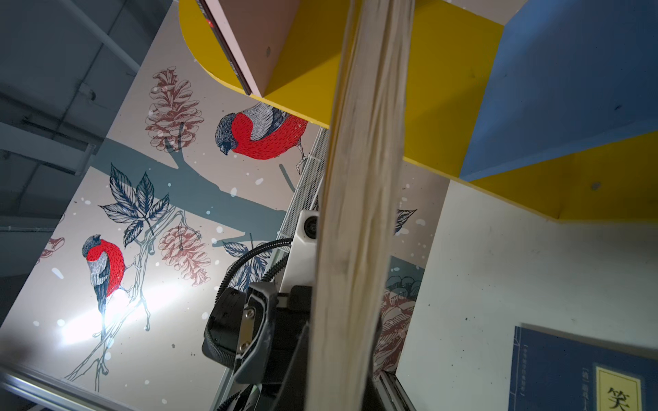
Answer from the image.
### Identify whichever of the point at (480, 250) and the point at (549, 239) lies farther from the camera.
point at (480, 250)

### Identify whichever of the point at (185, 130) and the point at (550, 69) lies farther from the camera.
point at (185, 130)

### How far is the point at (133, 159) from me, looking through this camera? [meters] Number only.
0.649

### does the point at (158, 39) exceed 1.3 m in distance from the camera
No

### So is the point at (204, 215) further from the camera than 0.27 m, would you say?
Yes

